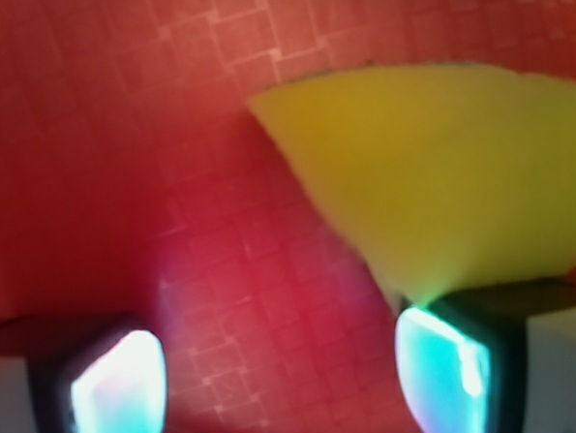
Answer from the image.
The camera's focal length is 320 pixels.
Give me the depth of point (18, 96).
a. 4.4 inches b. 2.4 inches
b
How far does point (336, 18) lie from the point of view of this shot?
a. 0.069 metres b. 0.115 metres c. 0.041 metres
a
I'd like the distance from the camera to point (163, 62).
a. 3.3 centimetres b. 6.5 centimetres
b
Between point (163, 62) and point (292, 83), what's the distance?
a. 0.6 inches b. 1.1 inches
b
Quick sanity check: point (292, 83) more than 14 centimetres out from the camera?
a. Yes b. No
b
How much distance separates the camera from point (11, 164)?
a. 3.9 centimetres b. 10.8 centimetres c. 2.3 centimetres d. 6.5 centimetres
d
